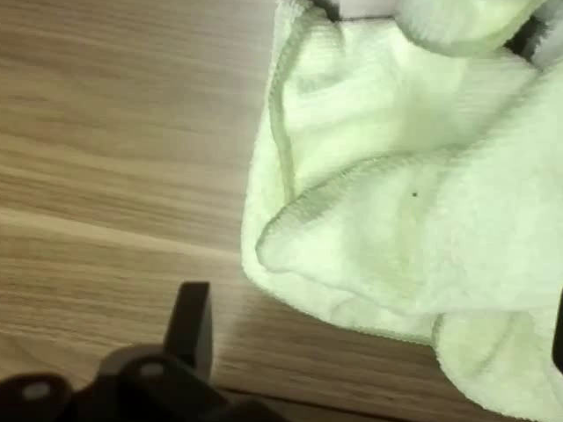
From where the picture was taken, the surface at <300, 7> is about 25.2 centimetres away.
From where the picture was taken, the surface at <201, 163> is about 30.6 centimetres away.
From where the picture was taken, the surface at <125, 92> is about 30.5 centimetres away.
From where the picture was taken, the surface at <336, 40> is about 25.7 centimetres away.
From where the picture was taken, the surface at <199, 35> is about 28.4 centimetres away.
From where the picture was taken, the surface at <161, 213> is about 32.3 centimetres away.
